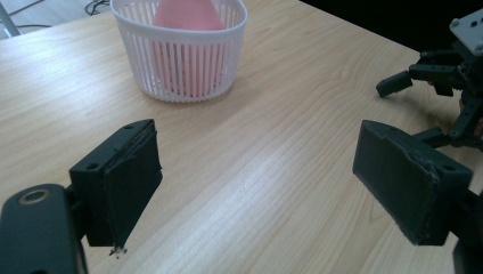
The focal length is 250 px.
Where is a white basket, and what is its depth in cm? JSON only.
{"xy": [183, 61], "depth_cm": 24.5}
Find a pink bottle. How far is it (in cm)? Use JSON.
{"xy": [181, 14], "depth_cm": 23.2}
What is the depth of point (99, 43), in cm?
36.3
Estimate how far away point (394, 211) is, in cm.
8.1
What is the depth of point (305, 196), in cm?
23.1
